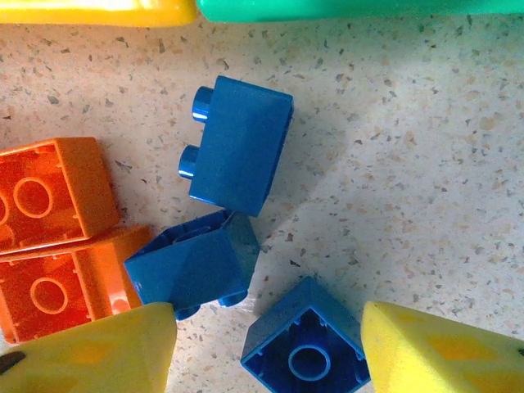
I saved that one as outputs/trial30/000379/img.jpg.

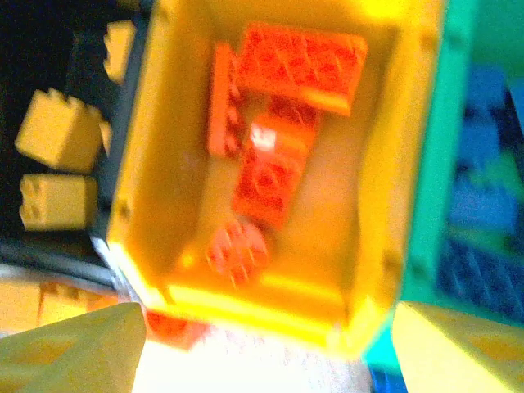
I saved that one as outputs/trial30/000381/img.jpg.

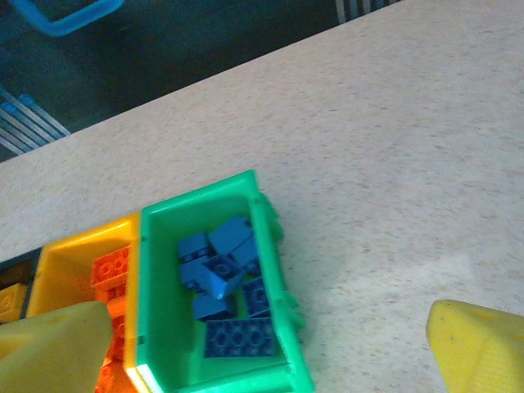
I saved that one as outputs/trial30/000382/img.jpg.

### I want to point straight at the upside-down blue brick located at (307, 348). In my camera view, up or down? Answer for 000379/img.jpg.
Down

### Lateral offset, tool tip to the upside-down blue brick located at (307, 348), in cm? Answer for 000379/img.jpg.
1.4cm right

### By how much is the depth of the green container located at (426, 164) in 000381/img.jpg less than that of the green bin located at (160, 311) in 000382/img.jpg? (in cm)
14.8cm

